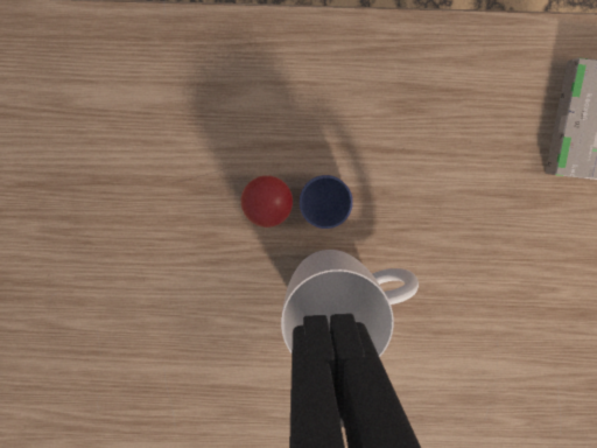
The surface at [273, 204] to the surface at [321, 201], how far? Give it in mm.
53
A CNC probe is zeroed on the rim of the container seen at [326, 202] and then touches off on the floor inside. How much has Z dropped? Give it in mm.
24
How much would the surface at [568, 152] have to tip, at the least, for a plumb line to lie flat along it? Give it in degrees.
90
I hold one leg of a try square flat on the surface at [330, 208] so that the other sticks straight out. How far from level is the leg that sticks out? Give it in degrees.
90
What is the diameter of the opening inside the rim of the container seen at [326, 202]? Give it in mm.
38
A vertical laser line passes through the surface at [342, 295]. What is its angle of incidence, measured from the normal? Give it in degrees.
0
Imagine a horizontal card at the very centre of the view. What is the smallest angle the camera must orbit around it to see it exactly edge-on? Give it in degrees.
80
